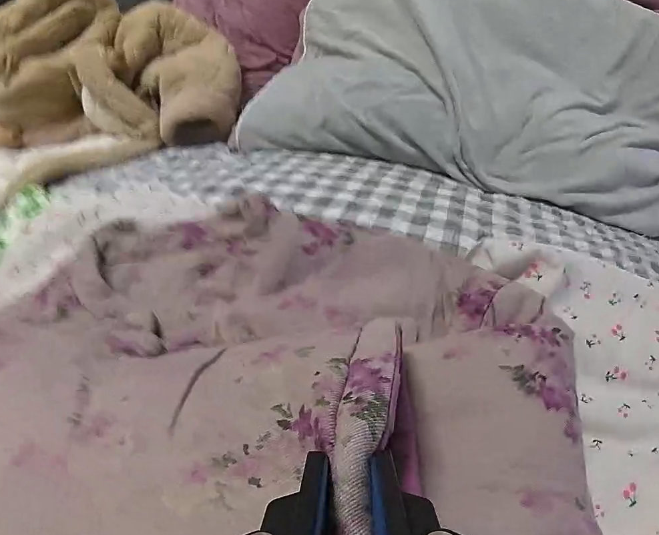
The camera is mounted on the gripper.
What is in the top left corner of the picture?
It is a bunched-up, fuzzy tan item that looks soft.

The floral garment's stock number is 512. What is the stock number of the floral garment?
512

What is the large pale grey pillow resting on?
It is resting on grey and white checked fabric.

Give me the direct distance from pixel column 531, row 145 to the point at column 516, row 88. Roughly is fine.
0.09 m

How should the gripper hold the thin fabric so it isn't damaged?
Pinch it gently and lift slowly.

